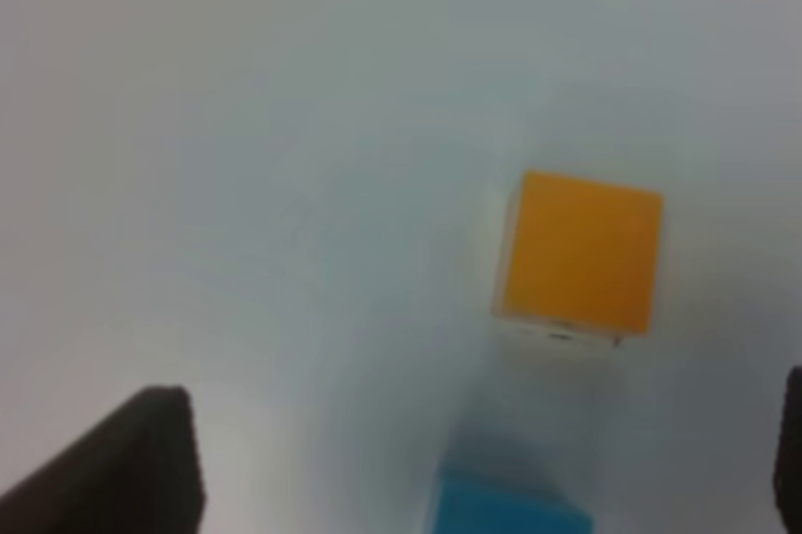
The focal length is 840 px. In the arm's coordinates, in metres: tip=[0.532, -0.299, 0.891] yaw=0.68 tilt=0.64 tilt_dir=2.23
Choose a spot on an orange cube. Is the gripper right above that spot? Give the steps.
Orange cube: at (583, 252)
Going straight down, the gripper lands at: (452, 422)
Error right in the picture ≈ 0.036 m
Error up in the picture ≈ 0.045 m
Picture right, in the arm's axes = (cos(yaw), sin(yaw)) = (cos(0.68), sin(0.68)) = (0.778, 0.629)
Picture up, in the arm's axes = (-sin(yaw), cos(yaw)) = (-0.629, 0.778)
Move = error right × picture right + error up × picture up = 0.036 × (0.778, 0.629) + 0.045 × (-0.629, 0.778) = (0.000, 0.058) m
Target = tip + move = (0.532, -0.299) + (0.000, 0.058) = (0.532, -0.241) m
Length of the move = √(0.000² + 0.058²) = 0.058 m
Lined up (within 0.02 m)? 0.058 ≥ 0.02, so no
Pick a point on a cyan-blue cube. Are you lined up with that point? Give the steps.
Cyan-blue cube: at (506, 515)
Going straight down, the gripper lands at: (452, 422)
Error right in the picture ≈ 0.014 m
Error up in the picture ≈ -0.023 m
Picture right, in the arm's axes = (cos(yaw), sin(yaw)) = (cos(0.68), sin(0.68)) = (0.778, 0.629)
Picture up, in the arm's axes = (-sin(yaw), cos(yaw)) = (-0.629, 0.778)
Move = error right × picture right + error up × picture up = 0.014 × (0.778, 0.629) + (-0.023) × (-0.629, 0.778) = (0.025, -0.009) m
Target = tip + move = (0.532, -0.299) + (0.025, -0.009) = (0.557, -0.308) m
Length of the move = √(0.025² + (-0.009)²) = 0.027 m
Lined up (within 0.02 m)? 0.027 ≥ 0.02, so no
